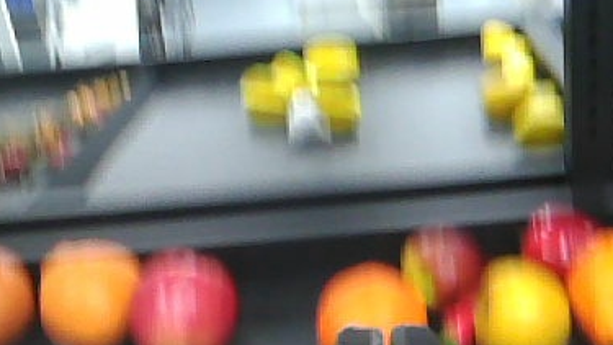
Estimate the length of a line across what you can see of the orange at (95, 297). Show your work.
True size ≈ 8.6 cm
Endpoints: (41, 284), (130, 306)
Apparent size = √((130 - 41)² + (306 - 284)²) = 92 px
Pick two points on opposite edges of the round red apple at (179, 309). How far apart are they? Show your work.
True size ≈ 9.2 cm
Endpoints: (134, 298), (235, 324)
Apparent size = √((235 - 134)² + (324 - 298)²) = 104 px
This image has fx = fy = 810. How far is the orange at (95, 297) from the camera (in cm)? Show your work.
Depth = focal length × true size / apparent size = 810 × 8.6 / 92 = 75.7 cm
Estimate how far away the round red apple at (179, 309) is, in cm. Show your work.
Depth = focal length × true size / apparent size = 810 × 9.2 / 104 = 71.7 cm
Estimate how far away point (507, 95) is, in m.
1.229
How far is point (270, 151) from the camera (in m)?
1.235
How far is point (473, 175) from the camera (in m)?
0.927
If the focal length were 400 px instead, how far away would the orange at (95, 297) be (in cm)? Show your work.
Depth = focal length × true size / apparent size = 400 × 8.6 / 92 = 37.4 cm
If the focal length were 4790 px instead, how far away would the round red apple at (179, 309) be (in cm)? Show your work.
Depth = focal length × true size / apparent size = 4790 × 9.2 / 104 = 423.7 cm
